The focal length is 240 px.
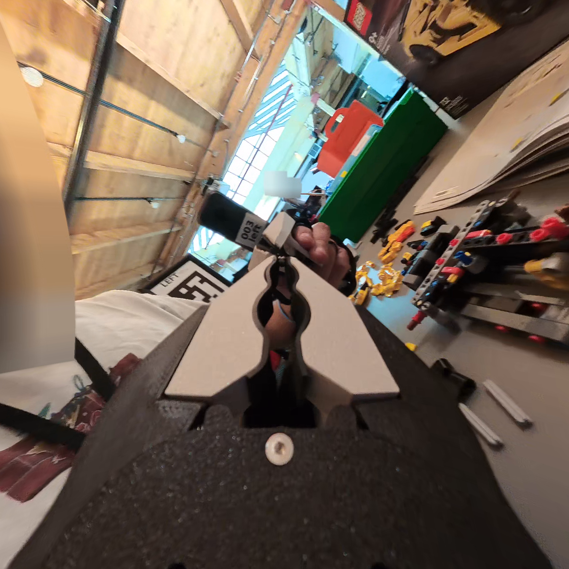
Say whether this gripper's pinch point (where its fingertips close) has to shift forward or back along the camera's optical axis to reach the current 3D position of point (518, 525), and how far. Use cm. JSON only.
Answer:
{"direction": "back", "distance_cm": 10.9}

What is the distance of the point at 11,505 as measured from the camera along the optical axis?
0.17 m

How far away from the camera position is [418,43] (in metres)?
0.36

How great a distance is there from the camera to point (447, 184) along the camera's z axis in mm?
301

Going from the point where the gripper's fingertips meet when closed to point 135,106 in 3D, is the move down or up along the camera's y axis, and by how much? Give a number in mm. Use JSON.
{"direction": "up", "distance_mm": 2285}

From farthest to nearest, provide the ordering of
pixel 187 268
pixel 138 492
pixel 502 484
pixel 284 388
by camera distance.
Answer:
pixel 187 268 → pixel 284 388 → pixel 502 484 → pixel 138 492

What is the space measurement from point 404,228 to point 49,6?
3352mm

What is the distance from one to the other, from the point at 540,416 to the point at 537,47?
1.391 ft

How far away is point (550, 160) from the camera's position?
157 millimetres

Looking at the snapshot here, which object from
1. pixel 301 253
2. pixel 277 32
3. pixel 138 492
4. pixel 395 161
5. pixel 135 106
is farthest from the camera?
pixel 277 32

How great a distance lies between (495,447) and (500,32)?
45.1 cm

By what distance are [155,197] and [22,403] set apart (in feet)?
16.85

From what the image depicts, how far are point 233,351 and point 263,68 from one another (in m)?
5.89

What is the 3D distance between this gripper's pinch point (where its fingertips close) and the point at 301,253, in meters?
0.05

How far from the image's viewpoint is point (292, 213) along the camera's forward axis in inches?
9.00

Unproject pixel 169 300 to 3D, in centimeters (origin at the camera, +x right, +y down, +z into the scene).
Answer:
(-21.8, 3.0, 45.3)

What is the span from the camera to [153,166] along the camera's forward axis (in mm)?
3839

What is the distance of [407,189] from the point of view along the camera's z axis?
16.75 inches

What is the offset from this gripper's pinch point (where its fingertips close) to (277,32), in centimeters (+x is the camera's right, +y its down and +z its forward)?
(-11.3, -429.9, 392.9)

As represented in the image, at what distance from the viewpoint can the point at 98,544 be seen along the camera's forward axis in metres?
0.04

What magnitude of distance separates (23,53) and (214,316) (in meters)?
3.37

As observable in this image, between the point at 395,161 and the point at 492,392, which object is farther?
the point at 395,161

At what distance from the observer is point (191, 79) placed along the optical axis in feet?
11.84

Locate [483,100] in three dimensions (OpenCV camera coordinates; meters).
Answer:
(0.307, -0.284, 0.368)

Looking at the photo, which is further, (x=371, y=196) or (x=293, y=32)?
(x=293, y=32)

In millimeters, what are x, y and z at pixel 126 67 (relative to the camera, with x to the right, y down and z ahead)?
(-1791, -2462, 2704)

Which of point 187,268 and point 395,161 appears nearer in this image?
point 395,161
